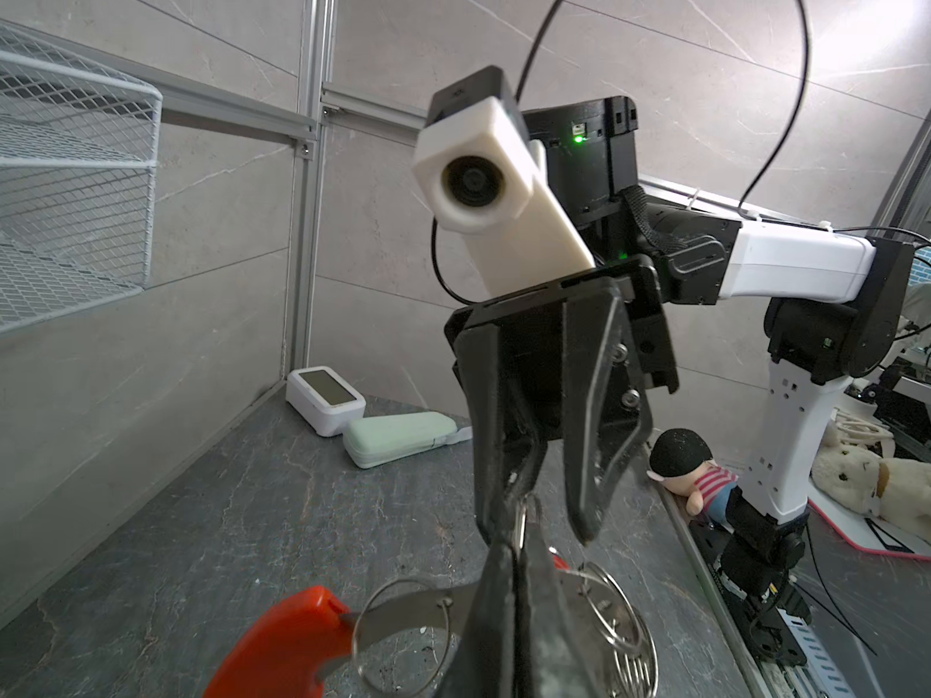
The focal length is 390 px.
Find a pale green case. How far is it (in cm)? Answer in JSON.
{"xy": [381, 438], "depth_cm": 58.9}
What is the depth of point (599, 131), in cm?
21.7
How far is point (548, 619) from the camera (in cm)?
6.6
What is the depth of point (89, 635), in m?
0.331
